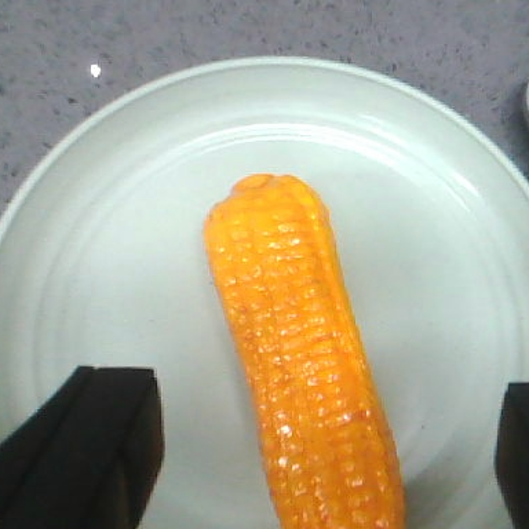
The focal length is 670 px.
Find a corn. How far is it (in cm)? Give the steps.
Location: (323, 427)
Edge pixels: (255, 409), (371, 378)
Span in pixels = sqrt((371 - 255)^2 + (409 - 378)^2) = 120 px
Physical span ≈ 3.7 cm
Distance = focal length * physical span / span in pixels = 670 * 3.7 / 120 = 20.7 cm
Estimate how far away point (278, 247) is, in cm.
21.1
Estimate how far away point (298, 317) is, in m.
0.209
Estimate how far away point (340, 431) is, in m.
0.200
